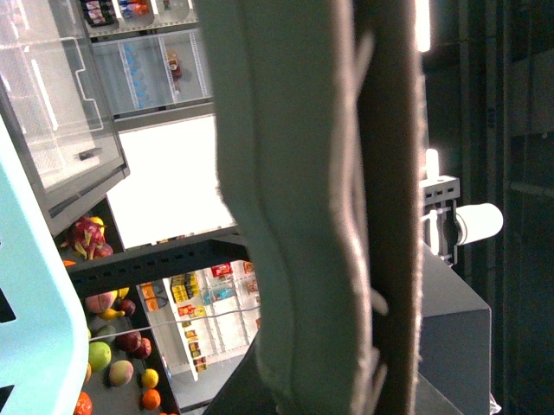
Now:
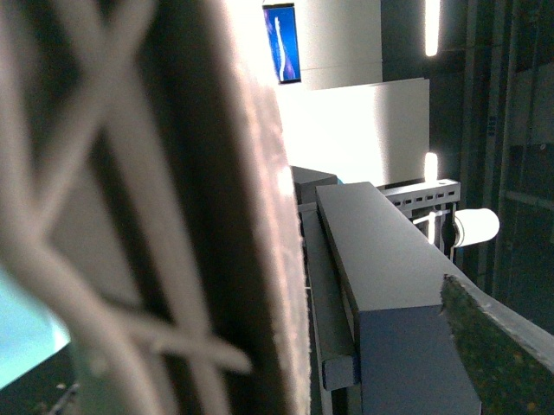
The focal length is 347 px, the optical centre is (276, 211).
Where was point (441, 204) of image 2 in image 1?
[441, 201]
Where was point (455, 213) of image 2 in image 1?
[456, 210]
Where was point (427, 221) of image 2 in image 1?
[428, 220]
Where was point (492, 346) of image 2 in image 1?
on the gripper
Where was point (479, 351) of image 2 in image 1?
on the gripper
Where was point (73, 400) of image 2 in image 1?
on the gripper
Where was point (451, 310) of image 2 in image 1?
on the gripper
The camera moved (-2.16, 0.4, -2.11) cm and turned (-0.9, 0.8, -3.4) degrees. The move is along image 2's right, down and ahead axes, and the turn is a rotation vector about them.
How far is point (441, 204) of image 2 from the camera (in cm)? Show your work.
In image 1: (441, 201)
Lens distortion: small
Corrected for the turn = (441, 201) rotated by (0.9, -0.8, 3.4) degrees = (436, 205)
Parallax in x = 436 − 441 = -5 px, too small to triangulate
Depth by eye ≈ 77.4 cm
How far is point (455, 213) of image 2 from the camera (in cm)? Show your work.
In image 1: (456, 210)
Lens distortion: small
Corrected for the turn = (456, 210) rotated by (0.9, -0.8, 3.4) degrees = (450, 215)
Parallax in x = 450 − 455 = -5 px, too small to triangulate
Depth by eye ≈ 77.1 cm
